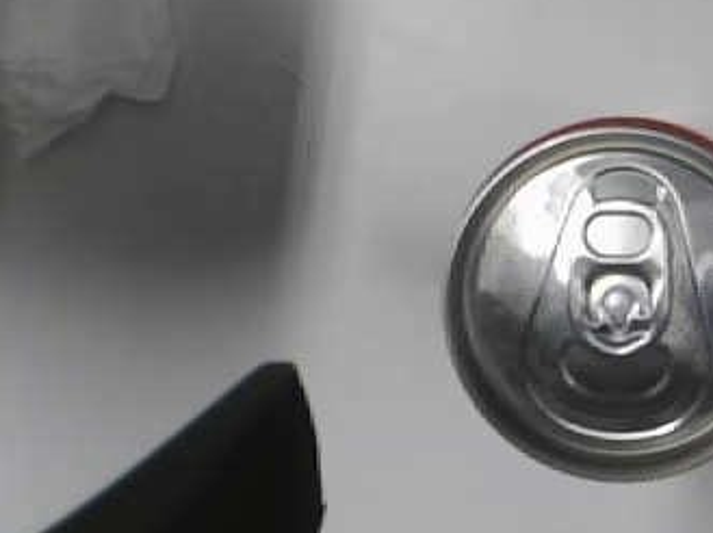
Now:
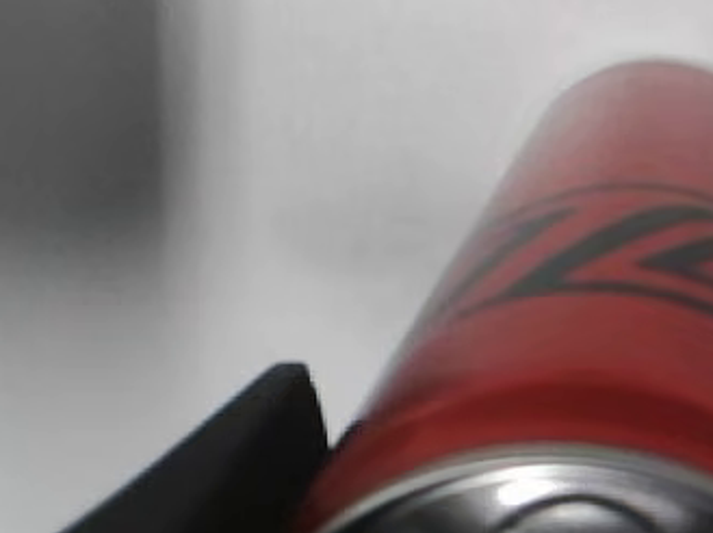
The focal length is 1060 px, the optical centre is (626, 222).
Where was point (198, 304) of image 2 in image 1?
[319, 319]
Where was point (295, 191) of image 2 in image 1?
[406, 231]
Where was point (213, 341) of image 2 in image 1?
[326, 350]
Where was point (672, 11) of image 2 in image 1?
[689, 104]
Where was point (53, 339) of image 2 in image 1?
[199, 347]
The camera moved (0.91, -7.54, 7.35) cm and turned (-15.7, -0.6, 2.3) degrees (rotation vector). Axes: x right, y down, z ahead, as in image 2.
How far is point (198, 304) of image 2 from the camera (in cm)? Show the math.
In image 1: (319, 319)
Lens distortion: small
With the camera's turn undone = (319, 319) rotated by (15.7, 0.6, -2.3) degrees = (326, 39)
Shift in y = 39 − 304 = -265 px
Pixels from centre = 39 − 222 = -183 px
Depth = (focal length × move down − pixels from centre × move ahead) / shift = (1060 × (-7.54) − (-183) × 7.35) / (-265) = (-7992.4 − (-1345.05)) / (-265) = -6647.35 / (-265) = 25.1 cm
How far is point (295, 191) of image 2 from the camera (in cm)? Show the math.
In image 1: (406, 231)
Lens distortion: small
With the camera's turn undone = (406, 231) rotated by (15.7, 0.6, -2.3) degrees = (405, -57)
Shift in y = -57 − 191 = -248 px
Pixels from centre = -57 − 222 = -279 px
Depth = (focal length × move down − pixels from centre × move ahead) / shift = (1060 × (-7.54) − (-279) × 7.35) / (-248) = (-7992.4 − (-2050.65)) / (-248) = -5941.75 / (-248) = 24.0 cm
